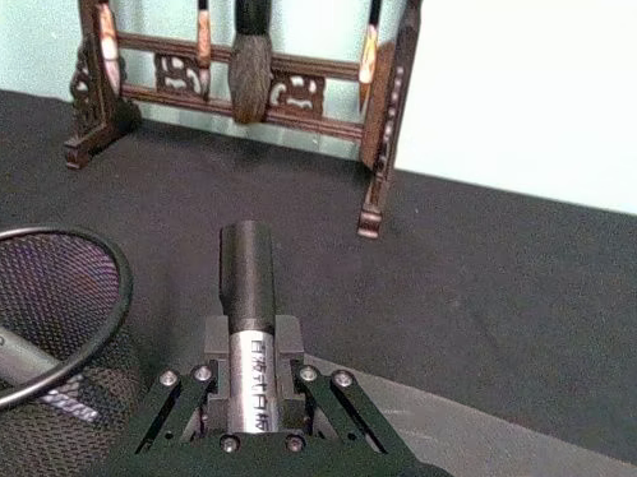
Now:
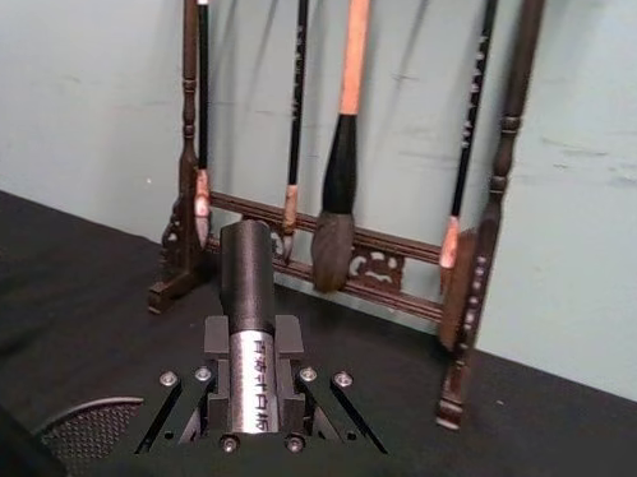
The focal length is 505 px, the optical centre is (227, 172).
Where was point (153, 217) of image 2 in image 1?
[63, 75]
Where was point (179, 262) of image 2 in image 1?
[94, 114]
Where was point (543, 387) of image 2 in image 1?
[454, 193]
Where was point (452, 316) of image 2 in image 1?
[372, 132]
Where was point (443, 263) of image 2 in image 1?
[362, 78]
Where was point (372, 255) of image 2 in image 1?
[291, 81]
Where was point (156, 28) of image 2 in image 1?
out of view
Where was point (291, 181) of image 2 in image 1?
[201, 7]
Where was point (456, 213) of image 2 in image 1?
[374, 22]
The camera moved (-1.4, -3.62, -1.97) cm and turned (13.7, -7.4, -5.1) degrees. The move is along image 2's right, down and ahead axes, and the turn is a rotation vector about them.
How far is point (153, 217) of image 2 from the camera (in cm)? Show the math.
In image 1: (63, 75)
Lens distortion: small
Without the rotation = (63, 75) rotated by (-13.7, 7.4, 5.1) degrees = (139, 187)
Parallax in y = 187 − 217 = -30 px
Pixels from centre = 187 − 172 = 15 px
Depth = (focal length × move down − pixels from centre × move ahead) / parallax = (505 × (-3.62) − 15 × (-1.97)) / (-30) = (-1828.1 − (-29.55)) / (-30) = -1798.55 / (-30) = 60.0 cm
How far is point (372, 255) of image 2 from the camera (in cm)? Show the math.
In image 1: (291, 81)
Lens distortion: small
Without the rotation = (291, 81) rotated by (-13.7, 7.4, 5.1) degrees = (360, 211)
Parallax in y = 211 − 255 = -44 px
Pixels from centre = 211 − 172 = 39 px
Depth = (focal length × move down − pixels from centre × move ahead) / parallax = (505 × (-3.62) − 39 × (-1.97)) / (-44) = (-1828.1 − (-76.83)) / (-44) = -1751.27 / (-44) = 39.8 cm
